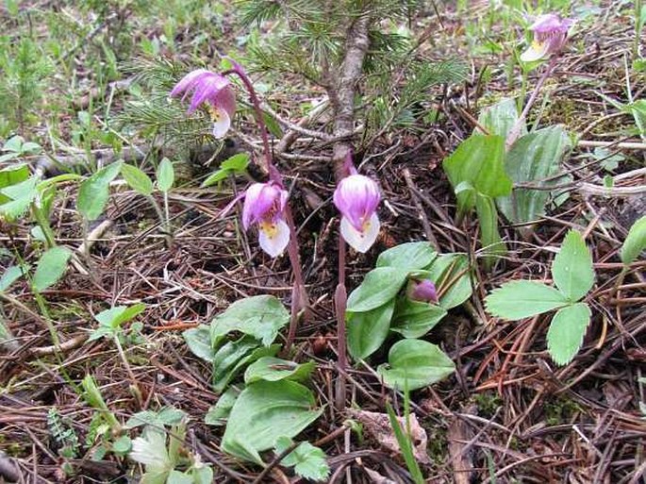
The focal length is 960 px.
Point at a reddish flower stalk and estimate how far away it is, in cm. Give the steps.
Location: (287, 209)
Opposite edges: (236, 62), (289, 345)
Size in pixels = √((289 - 236)² + (345 - 62)²) = 288 px
Real size ≈ 9.1 cm
Depth = focal length · real size / size in pixels = 960 · 9.1 / 288 = 30.3 cm
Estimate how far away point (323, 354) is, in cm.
32.0
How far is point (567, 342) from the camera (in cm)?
27.5
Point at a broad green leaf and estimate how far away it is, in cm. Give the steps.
Location: (267, 417)
Opposite edges: (222, 447), (309, 391)
Size in pixels = √((309 - 222)² + (447 - 391)²) = 103 px
Real size ≈ 3.2 cm
Depth = focal length · real size / size in pixels = 960 · 3.2 / 103 = 29.8 cm
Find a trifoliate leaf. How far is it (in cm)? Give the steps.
Location: (523, 300)
Opposite edges: (485, 302), (567, 297)
Size in pixels = √((567 - 485)² + (302 - 297)²) = 82 px
Real size ≈ 2.4 cm
Depth = focal length · real size / size in pixels = 960 · 2.4 / 82 = 28.1 cm
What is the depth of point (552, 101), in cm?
40.6
